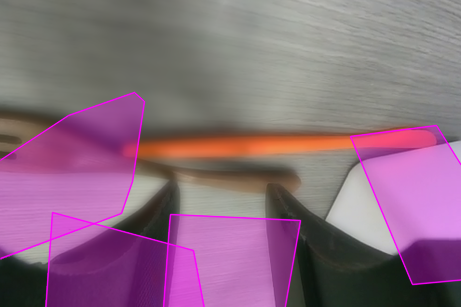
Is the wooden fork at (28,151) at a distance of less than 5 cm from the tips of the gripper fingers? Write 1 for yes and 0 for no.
0
